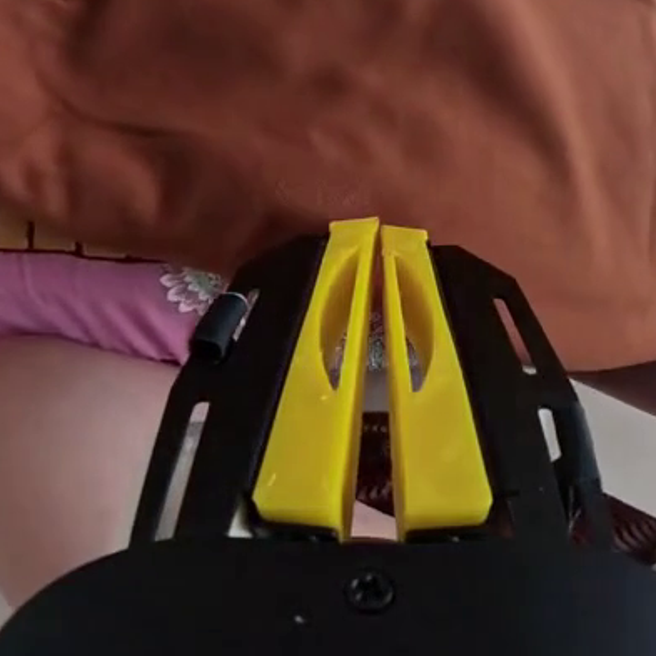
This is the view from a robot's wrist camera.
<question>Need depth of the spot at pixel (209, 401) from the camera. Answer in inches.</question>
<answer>~3.2 inches</answer>
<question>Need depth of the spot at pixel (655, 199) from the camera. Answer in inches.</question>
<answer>~9.5 inches</answer>
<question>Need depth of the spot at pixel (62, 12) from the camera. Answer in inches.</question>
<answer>~7.1 inches</answer>
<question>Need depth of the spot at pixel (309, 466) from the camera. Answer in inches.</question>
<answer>~2.9 inches</answer>
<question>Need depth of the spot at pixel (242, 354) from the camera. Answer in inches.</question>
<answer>~3.5 inches</answer>
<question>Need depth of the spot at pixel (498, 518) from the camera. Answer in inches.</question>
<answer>~2.6 inches</answer>
